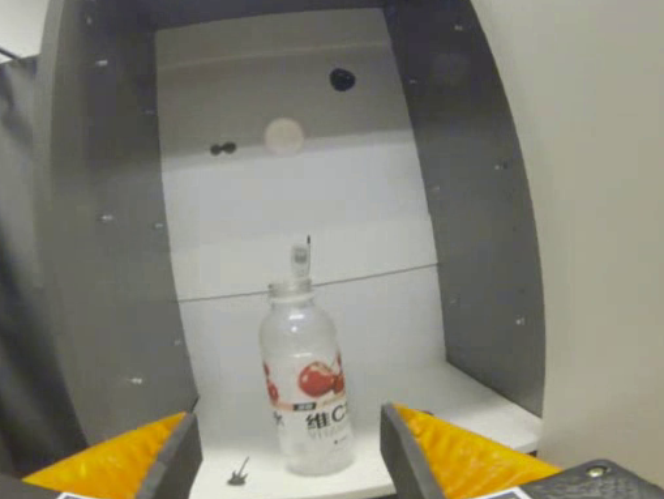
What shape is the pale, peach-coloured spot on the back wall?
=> It is round, like a circle.
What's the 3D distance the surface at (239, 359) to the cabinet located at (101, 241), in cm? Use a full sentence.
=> The actual distance between the surface at (239, 359) and the cabinet located at (101, 241) is close to 14 centimeters.
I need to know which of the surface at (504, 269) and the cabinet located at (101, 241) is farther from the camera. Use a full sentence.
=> Depth comparison of the surface at (504, 269) and the cabinet located at (101, 241): the farther is the surface at (504, 269).
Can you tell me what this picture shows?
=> A gripper with orange and dark fingers reaches toward a clear bottle standing in a white-backed compartment with grey sides, with a small whitish object sticking up at the bottle's mouth.
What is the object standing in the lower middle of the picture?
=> It is a clear plastic bottle with a printed label showing red fruit.
